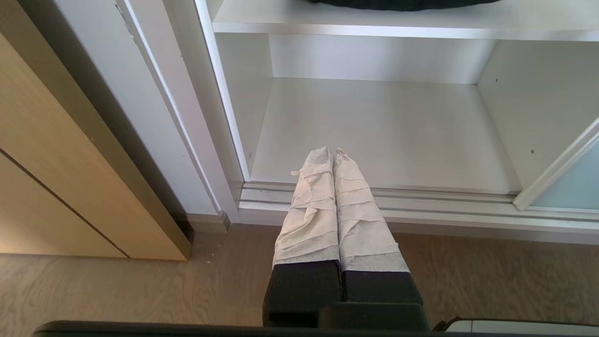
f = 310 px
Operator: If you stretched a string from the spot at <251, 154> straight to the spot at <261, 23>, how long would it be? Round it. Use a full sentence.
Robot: The distance from the spot at <251, 154> to the spot at <261, 23> is 0.42 meters.
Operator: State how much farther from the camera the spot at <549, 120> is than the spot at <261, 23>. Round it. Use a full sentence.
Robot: The distance from the camera to the spot at <549, 120> exceeds that to the spot at <261, 23> by 0.21 meters.
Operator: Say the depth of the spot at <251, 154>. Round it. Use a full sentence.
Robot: In camera coordinates, the spot at <251, 154> has a depth of 0.87 meters.
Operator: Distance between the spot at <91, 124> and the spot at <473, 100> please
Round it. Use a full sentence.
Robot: Measured in 3D, the distance from the spot at <91, 124> to the spot at <473, 100> is 1.13 meters.
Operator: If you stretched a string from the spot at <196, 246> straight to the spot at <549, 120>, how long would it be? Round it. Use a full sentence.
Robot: A string stretched from the spot at <196, 246> to the spot at <549, 120> would measure 0.94 meters.
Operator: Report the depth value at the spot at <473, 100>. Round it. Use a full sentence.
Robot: Along the camera's viewing axis, the spot at <473, 100> is 1.07 meters out.
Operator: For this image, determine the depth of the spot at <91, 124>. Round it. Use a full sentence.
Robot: The depth of the spot at <91, 124> is 0.42 meters.
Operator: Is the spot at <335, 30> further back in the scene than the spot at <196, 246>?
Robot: No.
